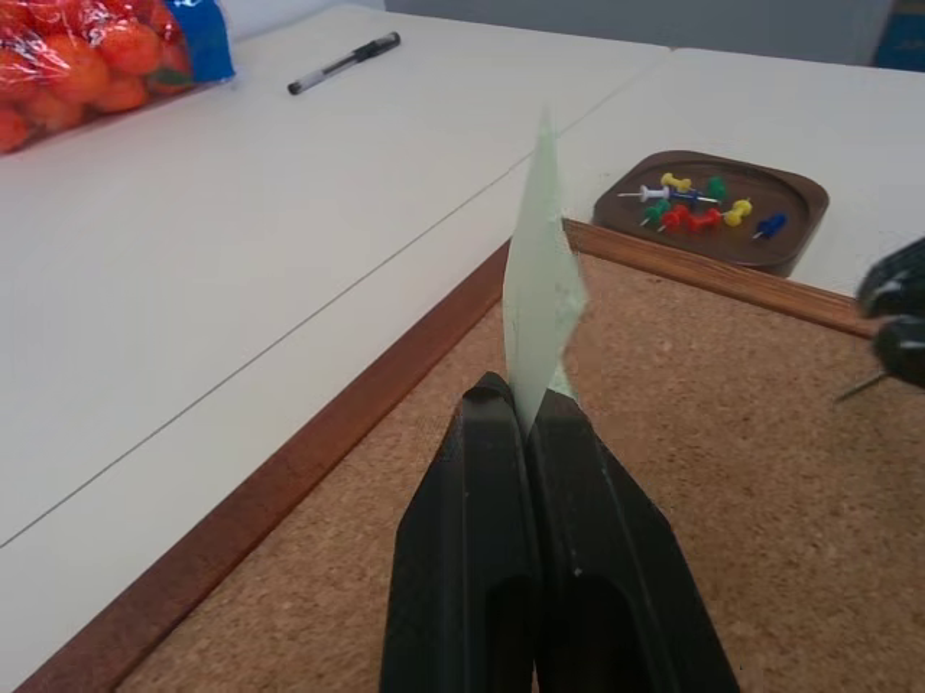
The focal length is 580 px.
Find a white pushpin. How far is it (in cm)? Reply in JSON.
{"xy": [643, 194], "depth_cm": 26.4}
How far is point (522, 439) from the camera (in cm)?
7.6
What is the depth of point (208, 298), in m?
0.250
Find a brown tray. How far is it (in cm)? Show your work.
Location: (775, 191)
Edges: (614, 185), (815, 230)
Apparent span = sqrt((815 - 614)^2 + (230 - 185)^2) = 206 px
Real span: about 8.8 cm
Depth = focal length * real span / apparent span = 580 * 8.8 / 206 = 24.8 cm
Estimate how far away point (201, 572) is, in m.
0.145
